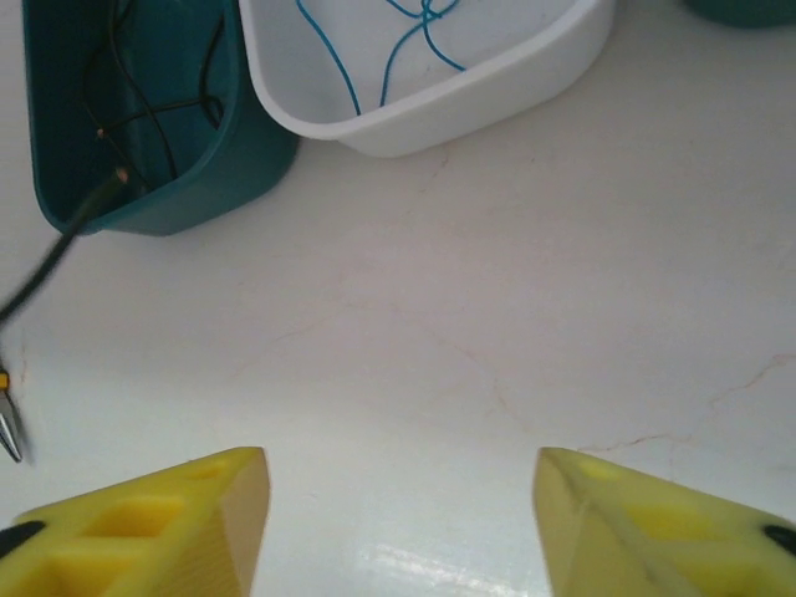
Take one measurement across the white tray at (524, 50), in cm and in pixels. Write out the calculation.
Real size ~ 14.3 cm
Edge pixels: (253, 78), (577, 78)
Size in the image = 577 - 253 = 324 px
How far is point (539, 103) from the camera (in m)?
0.23
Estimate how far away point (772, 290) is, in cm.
18.3
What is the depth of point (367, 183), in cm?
26.5
